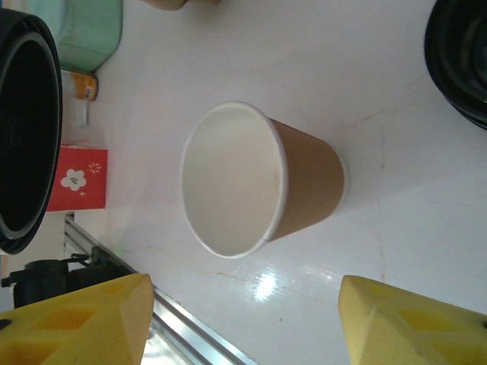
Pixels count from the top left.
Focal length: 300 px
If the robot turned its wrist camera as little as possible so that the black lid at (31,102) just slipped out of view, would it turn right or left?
Right.

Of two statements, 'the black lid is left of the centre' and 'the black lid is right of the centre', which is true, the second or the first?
The first.

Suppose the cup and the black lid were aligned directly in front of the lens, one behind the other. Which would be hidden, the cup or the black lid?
The cup.

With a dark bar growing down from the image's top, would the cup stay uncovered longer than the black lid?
Yes.

